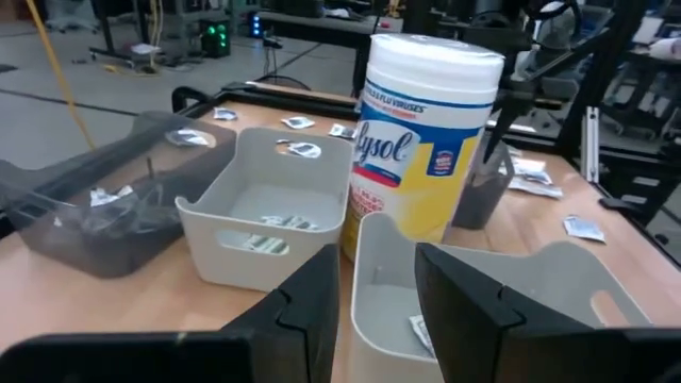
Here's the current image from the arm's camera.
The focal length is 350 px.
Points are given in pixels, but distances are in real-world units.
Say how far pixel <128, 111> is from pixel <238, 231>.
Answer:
About 2.820 metres.
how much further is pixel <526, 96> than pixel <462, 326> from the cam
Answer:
About 0.287 metres.
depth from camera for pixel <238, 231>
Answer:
About 0.266 metres.
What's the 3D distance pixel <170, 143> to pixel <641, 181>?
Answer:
About 0.932 metres.
